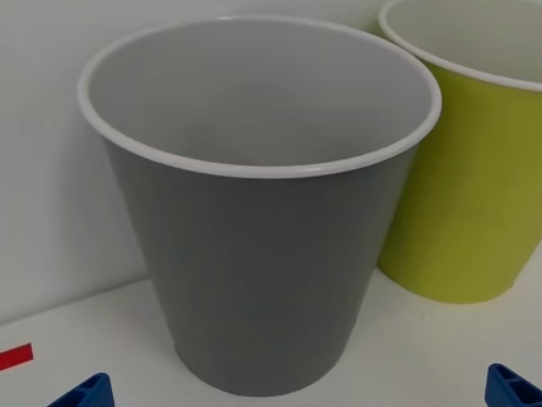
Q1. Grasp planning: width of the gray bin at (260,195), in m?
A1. 0.184 metres

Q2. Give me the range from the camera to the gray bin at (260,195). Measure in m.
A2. 0.234 metres

